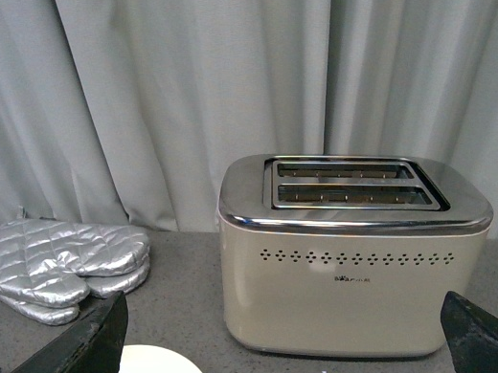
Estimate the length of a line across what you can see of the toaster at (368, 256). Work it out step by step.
Actual size: about 23.0 cm
Edge pixels: (221, 253), (476, 259)
Apparent size = sqrt((476 - 221)^2 + (259 - 253)^2) = 255 px
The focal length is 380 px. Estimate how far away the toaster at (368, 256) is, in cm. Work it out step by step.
Distance from the camera = focal length * actual size / apparent size = 380 * 23.0 / 255 = 34.3 cm
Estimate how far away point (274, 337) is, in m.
0.399
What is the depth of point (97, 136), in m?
0.556
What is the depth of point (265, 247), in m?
0.335
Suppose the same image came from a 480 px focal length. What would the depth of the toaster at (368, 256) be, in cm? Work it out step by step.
Distance from the camera = focal length * actual size / apparent size = 480 * 23.0 / 255 = 43.3 cm
